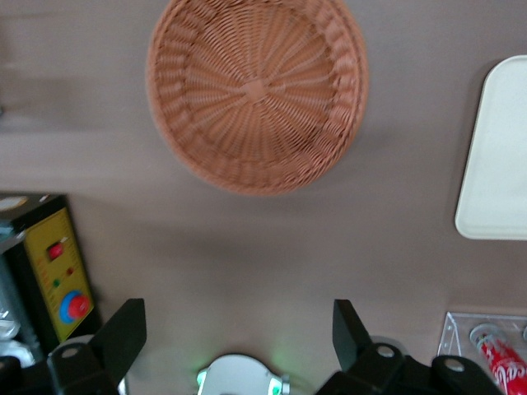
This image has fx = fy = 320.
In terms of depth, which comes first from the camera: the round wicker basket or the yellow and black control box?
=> The round wicker basket
